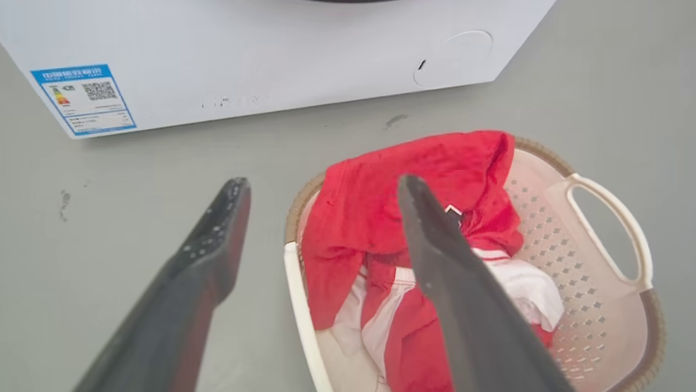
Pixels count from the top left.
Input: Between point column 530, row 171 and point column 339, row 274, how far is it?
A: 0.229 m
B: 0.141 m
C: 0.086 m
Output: A
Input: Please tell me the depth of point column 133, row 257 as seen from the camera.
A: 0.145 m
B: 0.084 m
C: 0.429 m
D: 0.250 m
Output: C
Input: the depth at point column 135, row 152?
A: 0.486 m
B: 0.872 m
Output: A
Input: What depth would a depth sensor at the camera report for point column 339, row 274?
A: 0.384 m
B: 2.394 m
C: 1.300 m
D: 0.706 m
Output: A
